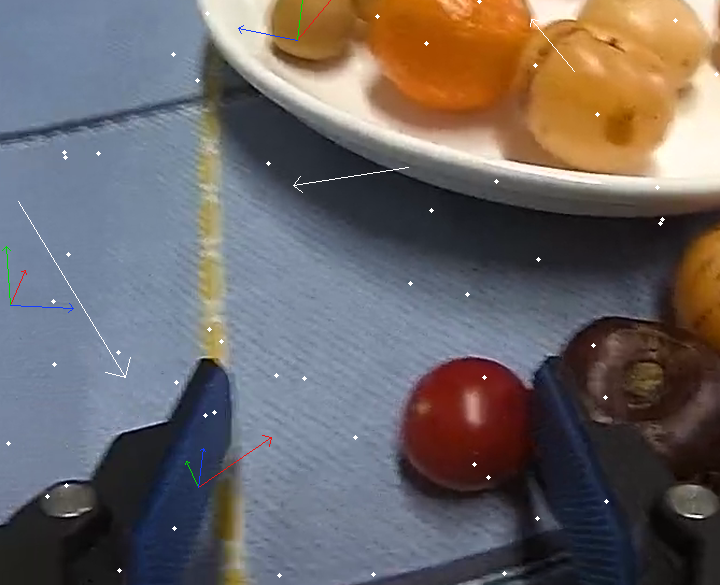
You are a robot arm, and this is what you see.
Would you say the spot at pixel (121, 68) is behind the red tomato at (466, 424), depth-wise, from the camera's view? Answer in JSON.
{"answer": true}
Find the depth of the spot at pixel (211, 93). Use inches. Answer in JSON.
{"answer_in": 8.5}
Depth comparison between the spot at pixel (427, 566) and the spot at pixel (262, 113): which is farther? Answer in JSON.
{"answer": "spot at pixel (262, 113)"}
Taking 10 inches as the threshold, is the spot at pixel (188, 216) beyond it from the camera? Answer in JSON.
{"answer": false}
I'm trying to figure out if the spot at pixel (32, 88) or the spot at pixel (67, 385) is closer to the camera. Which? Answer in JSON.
{"answer": "spot at pixel (67, 385)"}
